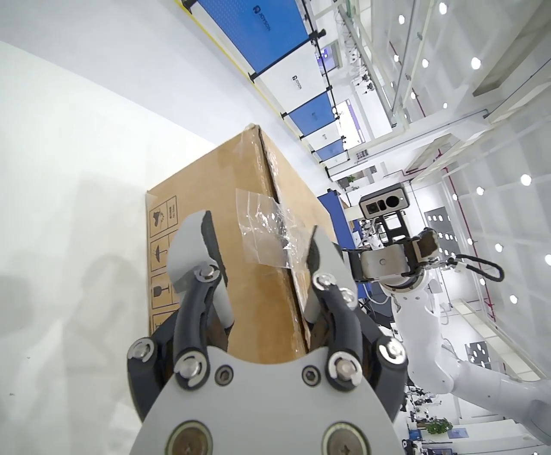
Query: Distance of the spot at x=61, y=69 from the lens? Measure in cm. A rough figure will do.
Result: Approx. 19 centimeters.
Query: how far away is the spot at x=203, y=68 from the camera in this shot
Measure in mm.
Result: Approx. 2013 millimeters.
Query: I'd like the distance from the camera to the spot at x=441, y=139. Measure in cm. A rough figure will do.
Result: Approx. 548 centimeters.
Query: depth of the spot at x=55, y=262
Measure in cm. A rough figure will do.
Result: Approx. 15 centimeters.
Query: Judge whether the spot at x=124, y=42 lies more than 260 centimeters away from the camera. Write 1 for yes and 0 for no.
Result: 0
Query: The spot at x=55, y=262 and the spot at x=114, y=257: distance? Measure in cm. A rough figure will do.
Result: Approx. 5 centimeters.
